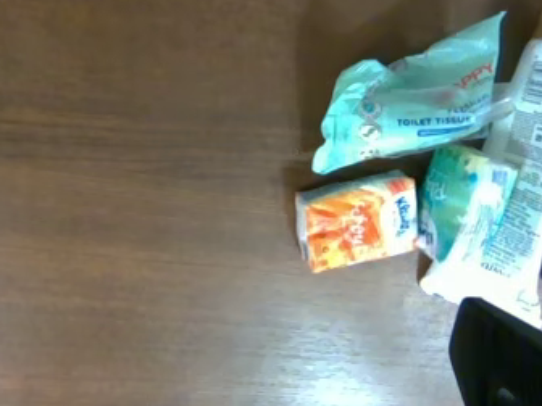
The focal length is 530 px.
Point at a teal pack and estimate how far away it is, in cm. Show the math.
Pixel: (408, 99)
Opposite edges: (321, 132), (496, 70)
Size in pixels = √((496 − 321)² + (132 − 70)²) = 186 px
Physical size ≈ 10.6 cm
Distance from the camera = focal length × physical size / size in pixels = 530 × 10.6 / 186 = 30.2 cm
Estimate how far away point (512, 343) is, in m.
0.079
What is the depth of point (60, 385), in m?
0.373
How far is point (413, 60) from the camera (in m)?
0.321
